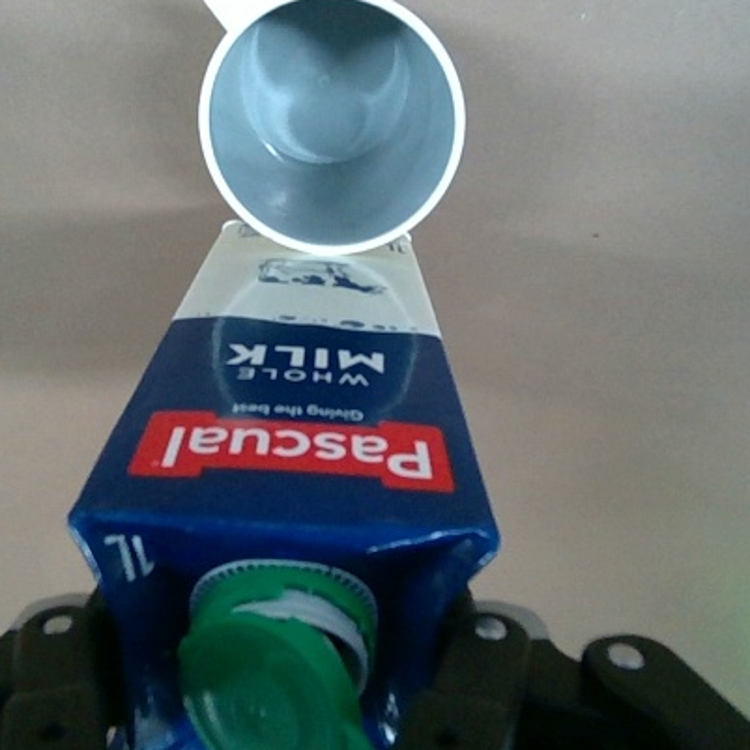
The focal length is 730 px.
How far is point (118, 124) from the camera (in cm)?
31.2
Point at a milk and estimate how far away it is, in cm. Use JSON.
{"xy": [290, 451], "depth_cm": 12.3}
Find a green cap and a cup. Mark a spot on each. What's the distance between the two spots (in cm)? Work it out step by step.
Green cap: at (274, 674), depth ≈ 10.1 cm
Cup: at (328, 118), depth ≈ 31.6 cm
Gap in the image plane ≈ 13.5 cm
Depth gap = 31.6 − 10.1 = 21.5 cm
Distance = √(gap in the image plane² + depth gap²) = √(13.5² + 21.5²) = 25.4 cm
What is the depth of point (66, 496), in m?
0.402
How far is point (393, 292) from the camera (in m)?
0.194
